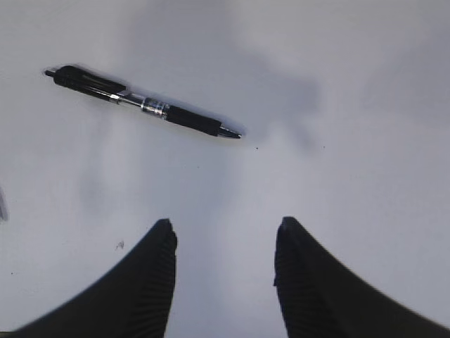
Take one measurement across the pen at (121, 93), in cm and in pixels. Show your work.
True span ≈ 14.6 cm
Opposite edges: (49, 69), (237, 132)
Span in the image = √((237 - 49)² + (132 - 69)²) = 198 px
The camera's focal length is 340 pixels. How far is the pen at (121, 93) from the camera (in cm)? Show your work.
Depth = focal length × true span / span in the image = 340 × 14.6 / 198 = 25.1 cm
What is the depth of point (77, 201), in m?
0.266
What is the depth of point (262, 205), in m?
0.254
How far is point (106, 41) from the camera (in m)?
0.250
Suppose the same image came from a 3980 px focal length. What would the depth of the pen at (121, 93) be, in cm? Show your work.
Depth = focal length × true span / span in the image = 3980 × 14.6 / 198 = 293.5 cm
